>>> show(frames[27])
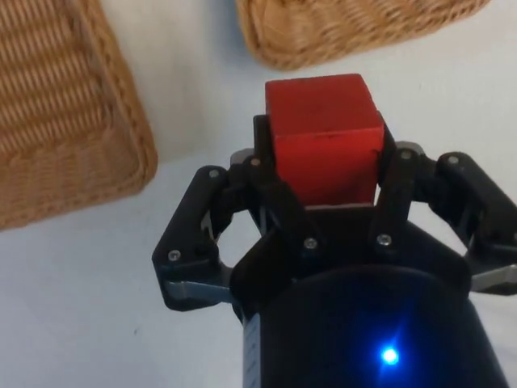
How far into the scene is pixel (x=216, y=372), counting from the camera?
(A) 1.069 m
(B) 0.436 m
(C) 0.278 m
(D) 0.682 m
D
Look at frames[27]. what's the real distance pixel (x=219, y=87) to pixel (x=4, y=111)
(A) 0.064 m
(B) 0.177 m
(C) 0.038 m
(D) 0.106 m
B
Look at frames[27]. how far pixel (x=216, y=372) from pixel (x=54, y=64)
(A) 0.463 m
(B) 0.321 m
A
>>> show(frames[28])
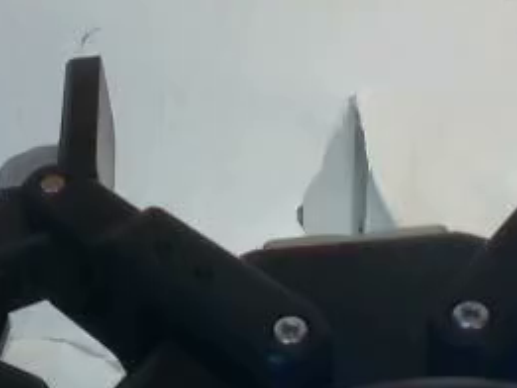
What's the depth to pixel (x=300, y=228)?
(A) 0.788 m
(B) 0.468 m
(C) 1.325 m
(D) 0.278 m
A
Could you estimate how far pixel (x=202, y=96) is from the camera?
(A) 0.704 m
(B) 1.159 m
A
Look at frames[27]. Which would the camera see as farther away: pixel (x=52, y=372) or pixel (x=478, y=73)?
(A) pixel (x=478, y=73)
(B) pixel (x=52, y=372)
B
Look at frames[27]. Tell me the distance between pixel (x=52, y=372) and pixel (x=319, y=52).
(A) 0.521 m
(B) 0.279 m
A
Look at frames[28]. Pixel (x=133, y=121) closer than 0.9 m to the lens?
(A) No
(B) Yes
B
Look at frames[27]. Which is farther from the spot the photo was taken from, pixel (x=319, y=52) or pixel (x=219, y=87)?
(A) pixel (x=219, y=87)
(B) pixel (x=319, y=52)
A
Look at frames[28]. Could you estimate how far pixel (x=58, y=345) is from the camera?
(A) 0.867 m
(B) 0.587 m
A
